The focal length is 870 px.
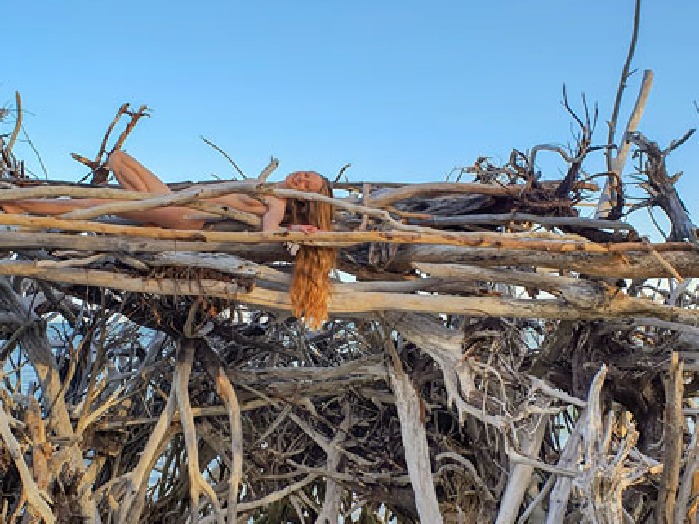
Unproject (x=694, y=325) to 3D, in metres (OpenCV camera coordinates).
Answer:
(1.52, 0.28, 3.87)

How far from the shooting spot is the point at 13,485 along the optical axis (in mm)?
4515

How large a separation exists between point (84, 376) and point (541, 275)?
2.99 metres

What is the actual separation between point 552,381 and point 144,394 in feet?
8.35

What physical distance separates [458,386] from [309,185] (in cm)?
125

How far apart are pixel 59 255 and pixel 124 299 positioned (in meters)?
0.47

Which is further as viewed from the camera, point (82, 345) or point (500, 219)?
point (82, 345)

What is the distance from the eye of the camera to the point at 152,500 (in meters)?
5.90

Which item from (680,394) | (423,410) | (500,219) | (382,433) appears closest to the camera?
(680,394)

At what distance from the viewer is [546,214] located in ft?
13.2

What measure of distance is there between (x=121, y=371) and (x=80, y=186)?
2830 mm

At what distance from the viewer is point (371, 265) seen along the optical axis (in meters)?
3.92

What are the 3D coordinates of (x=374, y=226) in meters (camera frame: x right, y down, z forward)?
(0.11, -0.15, 3.78)

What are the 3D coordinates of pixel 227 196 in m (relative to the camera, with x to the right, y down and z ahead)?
(-0.52, -0.28, 3.75)

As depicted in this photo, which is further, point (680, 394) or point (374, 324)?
point (374, 324)

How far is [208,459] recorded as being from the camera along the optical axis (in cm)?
590

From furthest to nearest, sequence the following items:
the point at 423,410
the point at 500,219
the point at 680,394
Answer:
1. the point at 423,410
2. the point at 500,219
3. the point at 680,394

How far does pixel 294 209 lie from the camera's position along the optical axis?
11.9 ft

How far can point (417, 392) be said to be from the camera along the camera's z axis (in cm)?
447

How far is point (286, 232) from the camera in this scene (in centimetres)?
334

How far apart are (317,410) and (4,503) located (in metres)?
1.94

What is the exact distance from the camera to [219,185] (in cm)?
335

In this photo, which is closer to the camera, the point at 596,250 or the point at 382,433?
the point at 596,250
